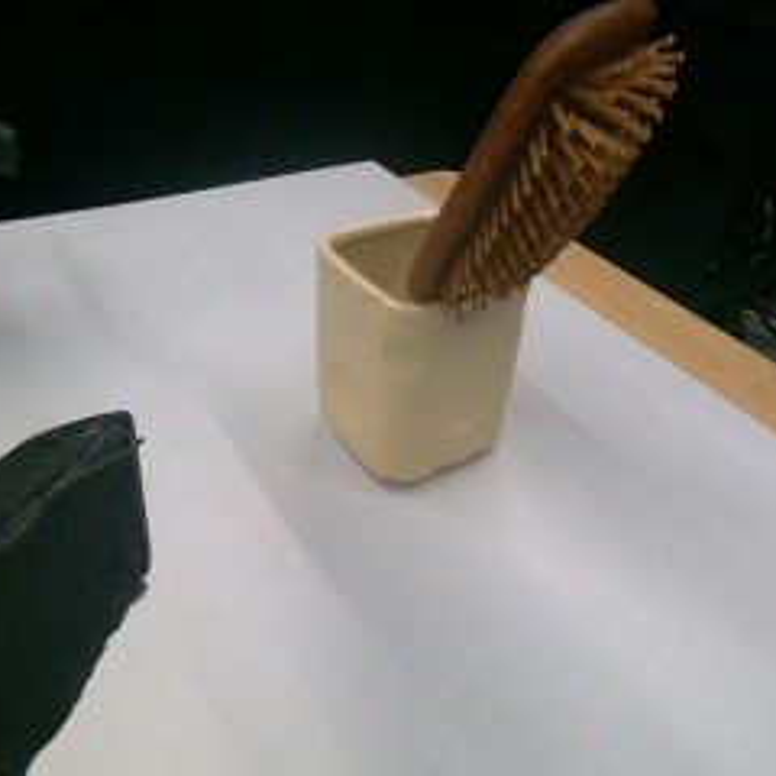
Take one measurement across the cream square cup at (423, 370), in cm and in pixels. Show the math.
Real size: about 13.5 cm
Edges: (423, 215), (423, 480)
Size in the image = 480 - 215 = 265 px
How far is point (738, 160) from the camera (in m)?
1.47
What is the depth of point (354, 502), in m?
0.35
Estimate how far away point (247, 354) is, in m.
0.44
